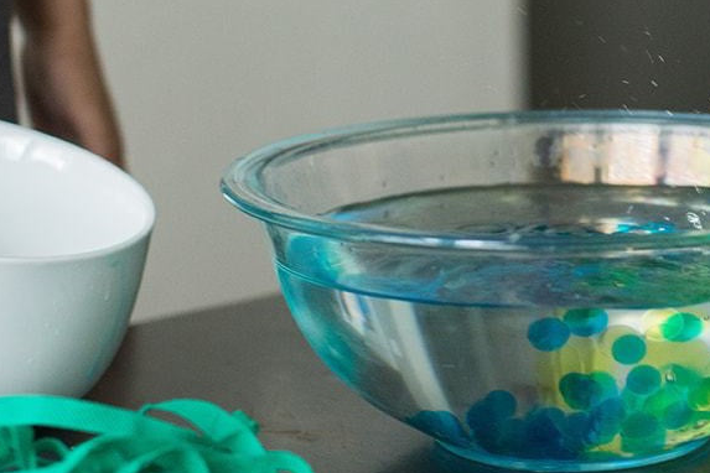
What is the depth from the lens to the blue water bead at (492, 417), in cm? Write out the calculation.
Edge pixels: (494, 390), (493, 452)
Physical span across the view ≈ 2.2 cm
Apparent span = √((494 - 493)² + (452 - 390)²) = 62 px
Focal length ≈ 1890 px
Depth = focal length × physical span / apparent span = 1890 × 2.2 / 62 = 67.1 cm
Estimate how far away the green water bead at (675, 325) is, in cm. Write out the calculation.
Edge pixels: (653, 330), (702, 330)
Physical span across the view ≈ 1.8 cm
Apparent span = 702 - 653 = 49 px
Depth = focal length × physical span / apparent span = 1890 × 1.8 / 49 = 69.4 cm
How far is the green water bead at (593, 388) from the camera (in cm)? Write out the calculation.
Edge pixels: (561, 395), (614, 380)
Physical span across the view ≈ 2.0 cm
Apparent span = √((614 - 561)² + (395 - 380)²) = 55 px
Depth = focal length × physical span / apparent span = 1890 × 2.0 / 55 = 68.7 cm
